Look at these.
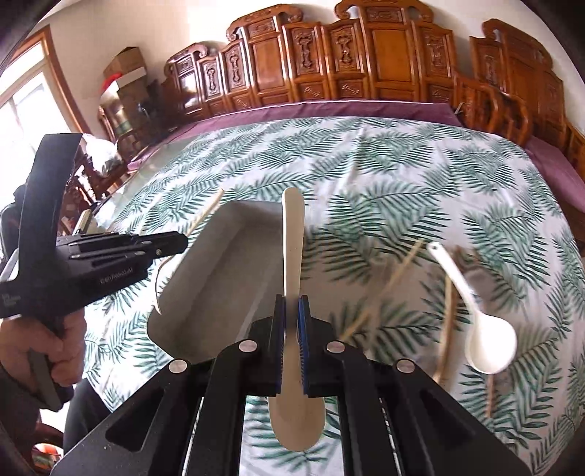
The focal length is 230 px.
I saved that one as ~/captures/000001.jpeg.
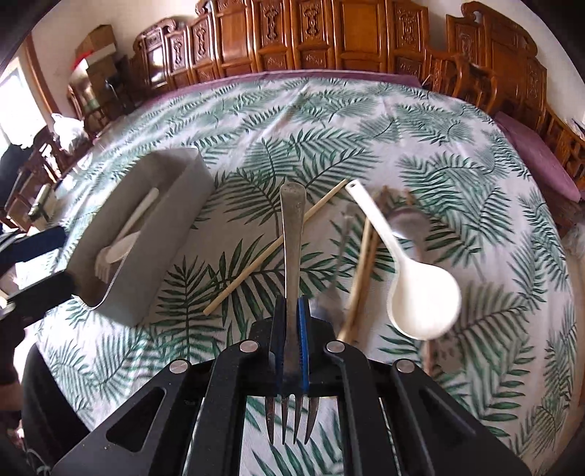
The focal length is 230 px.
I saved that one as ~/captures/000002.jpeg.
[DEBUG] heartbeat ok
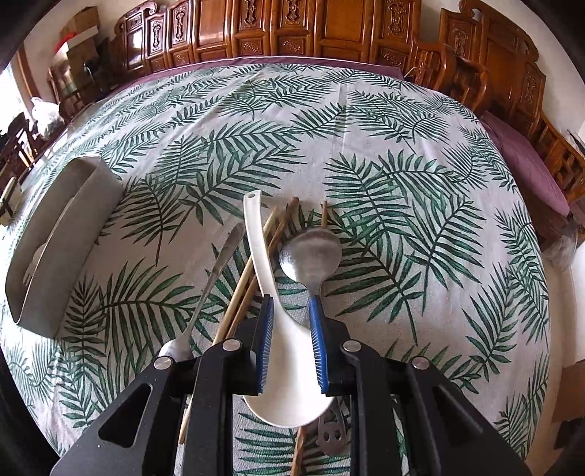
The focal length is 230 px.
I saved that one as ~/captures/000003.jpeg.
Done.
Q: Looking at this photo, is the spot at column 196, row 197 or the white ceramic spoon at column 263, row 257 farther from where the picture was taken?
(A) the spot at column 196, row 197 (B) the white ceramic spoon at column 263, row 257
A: (A) the spot at column 196, row 197
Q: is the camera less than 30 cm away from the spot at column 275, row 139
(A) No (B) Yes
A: (B) Yes
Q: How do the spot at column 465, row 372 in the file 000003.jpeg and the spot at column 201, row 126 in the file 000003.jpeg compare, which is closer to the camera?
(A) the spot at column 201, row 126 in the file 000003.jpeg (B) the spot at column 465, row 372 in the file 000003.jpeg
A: (B) the spot at column 465, row 372 in the file 000003.jpeg
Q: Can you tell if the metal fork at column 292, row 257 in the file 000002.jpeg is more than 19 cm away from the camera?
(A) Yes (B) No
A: (B) No
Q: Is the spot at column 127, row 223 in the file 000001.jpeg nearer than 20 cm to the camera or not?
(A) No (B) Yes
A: (A) No
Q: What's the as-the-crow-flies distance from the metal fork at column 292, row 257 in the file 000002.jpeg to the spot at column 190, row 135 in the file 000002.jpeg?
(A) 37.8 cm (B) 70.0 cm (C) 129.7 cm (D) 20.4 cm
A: (A) 37.8 cm
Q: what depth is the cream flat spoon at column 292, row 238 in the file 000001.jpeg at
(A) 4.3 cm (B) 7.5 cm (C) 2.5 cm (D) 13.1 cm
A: (D) 13.1 cm
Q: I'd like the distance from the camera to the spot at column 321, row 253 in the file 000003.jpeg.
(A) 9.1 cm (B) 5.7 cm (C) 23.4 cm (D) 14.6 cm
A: (D) 14.6 cm
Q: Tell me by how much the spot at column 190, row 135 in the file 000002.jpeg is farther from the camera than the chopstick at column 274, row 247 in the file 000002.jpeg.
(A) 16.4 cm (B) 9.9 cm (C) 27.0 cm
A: (A) 16.4 cm
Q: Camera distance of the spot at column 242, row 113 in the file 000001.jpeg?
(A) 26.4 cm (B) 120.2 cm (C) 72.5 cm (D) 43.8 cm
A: (B) 120.2 cm
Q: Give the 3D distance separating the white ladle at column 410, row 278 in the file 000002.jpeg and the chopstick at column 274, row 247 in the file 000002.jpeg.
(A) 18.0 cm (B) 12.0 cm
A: (B) 12.0 cm
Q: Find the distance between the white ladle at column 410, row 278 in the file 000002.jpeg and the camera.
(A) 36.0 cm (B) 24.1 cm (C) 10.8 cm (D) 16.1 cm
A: (D) 16.1 cm
